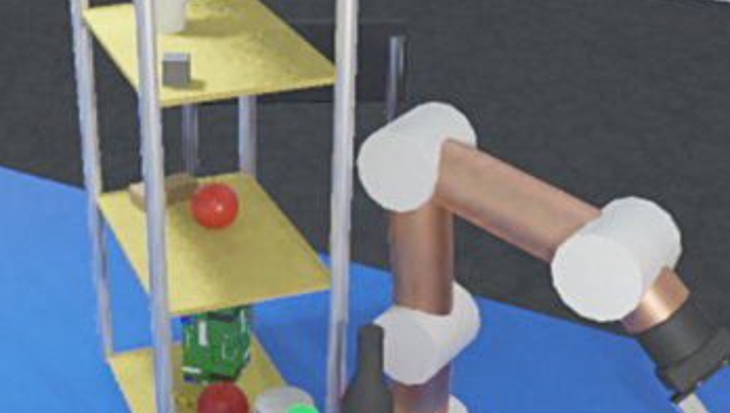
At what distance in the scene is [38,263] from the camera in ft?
6.607

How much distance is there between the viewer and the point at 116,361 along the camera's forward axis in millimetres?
1756

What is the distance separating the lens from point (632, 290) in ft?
4.314

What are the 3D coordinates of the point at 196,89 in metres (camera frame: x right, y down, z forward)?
(-0.173, -0.120, 1.325)

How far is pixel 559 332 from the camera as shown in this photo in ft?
6.182

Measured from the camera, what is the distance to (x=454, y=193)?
142.9cm

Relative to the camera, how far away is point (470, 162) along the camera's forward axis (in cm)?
142.9

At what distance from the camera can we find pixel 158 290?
1.375 meters

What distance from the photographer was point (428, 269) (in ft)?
4.946

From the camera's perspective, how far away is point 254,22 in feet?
4.989
